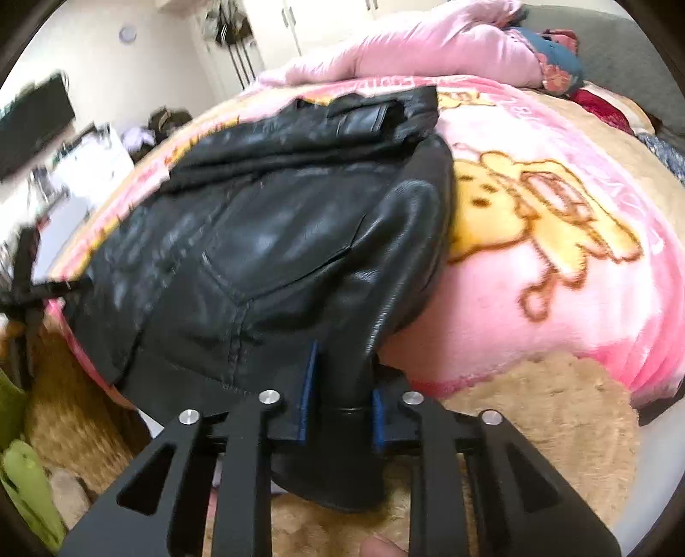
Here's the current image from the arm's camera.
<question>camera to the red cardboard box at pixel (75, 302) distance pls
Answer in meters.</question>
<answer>This photo doesn't show any red cardboard box.</answer>
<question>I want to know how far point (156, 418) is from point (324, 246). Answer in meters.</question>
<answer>about 0.153 m</answer>
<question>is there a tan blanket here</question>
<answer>yes</answer>
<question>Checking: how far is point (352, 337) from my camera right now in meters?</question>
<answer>about 0.111 m</answer>
